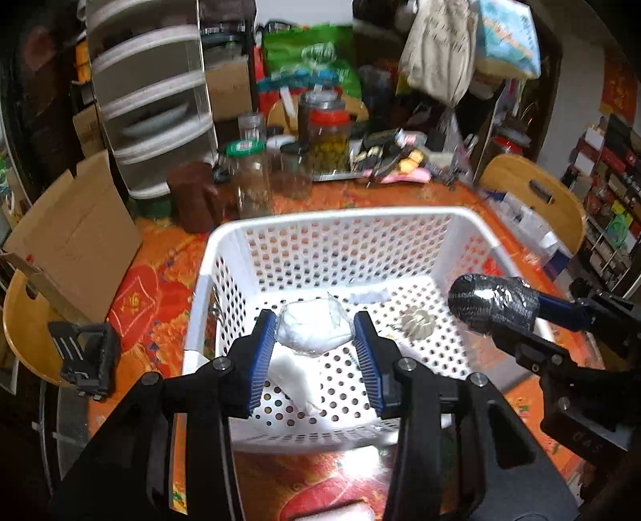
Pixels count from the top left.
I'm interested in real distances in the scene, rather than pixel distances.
Straight-line distance, the point at <378, 440> to the point at <205, 134>: 54.6 cm.
The scene depth at the point at <281, 85> is 79.2 cm.
Checking the point at <378, 440> against the point at <205, 134>, the one with less depth is the point at <378, 440>.
The distance from the camera to the point at <479, 211> is 48.3 cm.
Taking depth into account, the point at <389, 159> and the point at <284, 432> are 56.9 cm apart.
Between the point at <284, 432> and the point at <389, 159>, the object deeper in the scene is the point at <389, 159>.
Judging by eye, the point at <270, 307> is 31.9 cm from the camera.
The real-world distance between the point at <270, 307> and the point at <479, 211> is approximately 50.8 cm.
